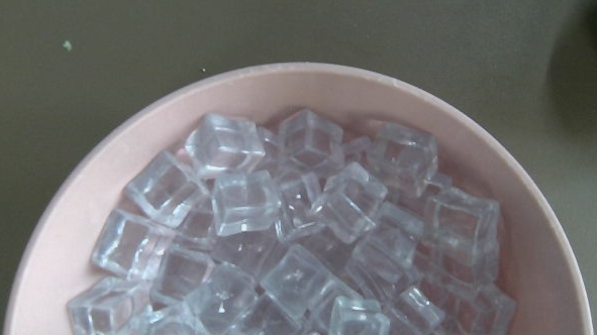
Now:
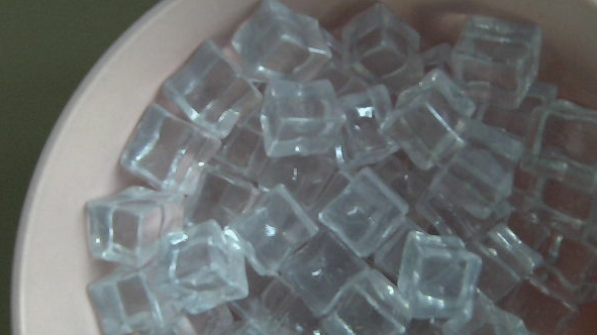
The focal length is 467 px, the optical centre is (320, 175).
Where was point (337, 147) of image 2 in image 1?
[277, 224]
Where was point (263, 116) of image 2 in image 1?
[213, 201]
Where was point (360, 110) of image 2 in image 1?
[293, 195]
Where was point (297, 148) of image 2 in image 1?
[243, 227]
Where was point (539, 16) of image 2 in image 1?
[432, 131]
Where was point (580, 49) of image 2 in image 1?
[464, 158]
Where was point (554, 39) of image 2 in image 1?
[445, 148]
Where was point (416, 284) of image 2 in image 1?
out of view
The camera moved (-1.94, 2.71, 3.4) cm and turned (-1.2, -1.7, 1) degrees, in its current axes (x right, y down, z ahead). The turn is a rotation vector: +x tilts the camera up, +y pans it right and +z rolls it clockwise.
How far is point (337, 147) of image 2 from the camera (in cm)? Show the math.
Match in image 1: (277, 224)
Lens distortion: small
Without the rotation = (277, 224) rotated by (1.2, 1.7, -1) degrees = (292, 215)
Disparity in y = 215 − 147 = 68 px
Pixels from centre = 215 − 175 = 40 px
Depth = (focal length × move down − pixels from centre × move ahead) / disparity = (467 × 2.71 − 40 × 3.4) / 68 = (1265.57 − 136) / 68 = 1129.57 / 68 = 16.6 cm
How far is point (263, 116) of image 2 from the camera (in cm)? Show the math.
Match in image 1: (213, 201)
Lens distortion: small
Without the rotation = (213, 201) rotated by (1.2, 1.7, -1) degrees = (228, 193)
Disparity in y = 193 − 116 = 77 px
Pixels from centre = 193 − 175 = 18 px
Depth = (focal length × move down − pixels from centre × move ahead) / disparity = (467 × 2.71 − 18 × 3.4) / 77 = (1265.57 − 61.2) / 77 = 1204.37 / 77 = 15.6 cm
